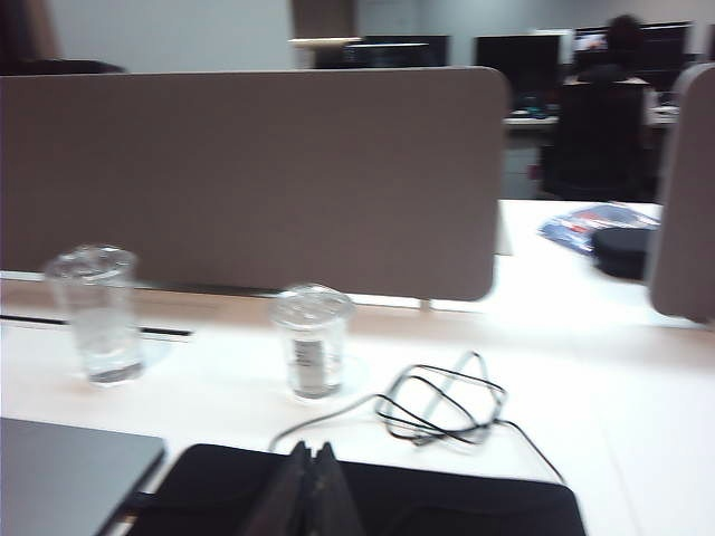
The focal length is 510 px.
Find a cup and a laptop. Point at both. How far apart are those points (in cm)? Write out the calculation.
Cup: at (91, 278), depth ≈ 54.5 cm
Laptop: at (68, 477), depth ≈ 44.2 cm
Difference across the image ≈ 17.4 cm
Depth difference = 54.5 − 44.2 = 10.3 cm
Distance = √(difference across the image² + depth difference²) = √(17.4² + 10.3²) = 20.2 cm
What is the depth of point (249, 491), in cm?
44.3
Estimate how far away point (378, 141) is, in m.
0.678
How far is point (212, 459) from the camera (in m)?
0.481
